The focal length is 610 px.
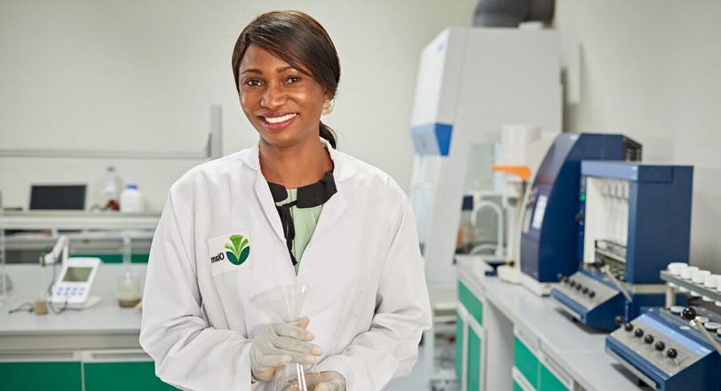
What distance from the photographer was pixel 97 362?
7.15ft

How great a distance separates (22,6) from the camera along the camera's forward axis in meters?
4.72

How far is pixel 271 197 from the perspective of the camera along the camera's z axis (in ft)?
4.24

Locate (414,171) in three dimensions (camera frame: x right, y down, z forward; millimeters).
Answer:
(380, -173, 4348)

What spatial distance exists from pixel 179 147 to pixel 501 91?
2.60m

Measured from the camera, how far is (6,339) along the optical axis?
85.1 inches

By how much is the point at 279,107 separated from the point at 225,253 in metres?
0.32

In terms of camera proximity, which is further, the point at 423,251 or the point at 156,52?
the point at 156,52

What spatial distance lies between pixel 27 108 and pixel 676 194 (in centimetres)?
459

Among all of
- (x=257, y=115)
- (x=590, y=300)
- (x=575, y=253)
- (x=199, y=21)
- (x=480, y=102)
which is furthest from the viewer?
(x=199, y=21)

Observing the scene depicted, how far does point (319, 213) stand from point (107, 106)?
4.02 m

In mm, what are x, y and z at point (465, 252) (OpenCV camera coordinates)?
(618, 337, 3611)

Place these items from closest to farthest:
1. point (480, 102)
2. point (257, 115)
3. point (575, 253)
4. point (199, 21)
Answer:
point (257, 115) → point (575, 253) → point (480, 102) → point (199, 21)

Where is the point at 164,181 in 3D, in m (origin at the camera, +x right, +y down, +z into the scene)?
(-1.57, -0.11, 4.91)

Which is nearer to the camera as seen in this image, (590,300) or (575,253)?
(590,300)

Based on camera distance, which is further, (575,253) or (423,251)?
(423,251)

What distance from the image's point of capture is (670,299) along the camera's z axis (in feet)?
5.70

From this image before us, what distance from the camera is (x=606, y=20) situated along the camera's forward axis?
126 inches

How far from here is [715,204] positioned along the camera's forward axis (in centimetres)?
221

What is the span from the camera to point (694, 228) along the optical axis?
2.34 metres

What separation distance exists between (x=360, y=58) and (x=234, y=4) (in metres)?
1.98

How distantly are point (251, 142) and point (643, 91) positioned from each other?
1.98 m

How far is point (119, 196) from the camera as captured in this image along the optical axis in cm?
481
